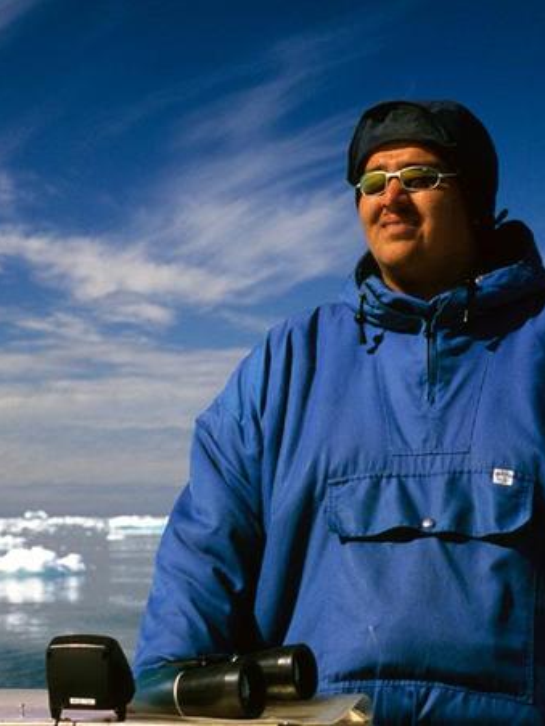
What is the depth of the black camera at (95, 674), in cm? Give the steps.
Edges: (56, 636), (56, 725)
Actual size ≈ 8.9 cm
Apparent size = 725 - 636 = 89 px
Focal length ≈ 1240 px
Distance from the camera = focal length * actual size / apparent size = 1240 * 8.9 / 89 = 124.0 cm
